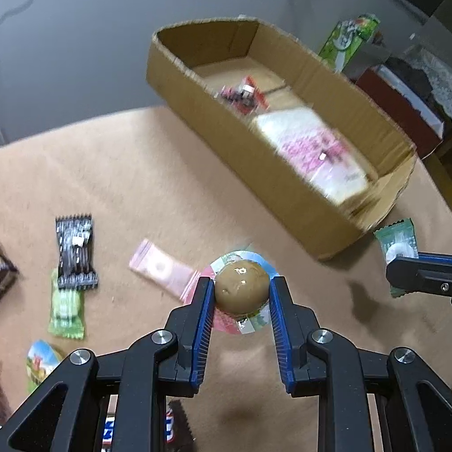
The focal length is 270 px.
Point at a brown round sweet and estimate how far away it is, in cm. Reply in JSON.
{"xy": [243, 281], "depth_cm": 11.7}
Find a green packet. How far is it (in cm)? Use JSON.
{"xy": [68, 303], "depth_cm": 14.1}
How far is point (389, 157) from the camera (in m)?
0.27
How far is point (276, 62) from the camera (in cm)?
31.3
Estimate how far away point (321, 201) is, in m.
0.17
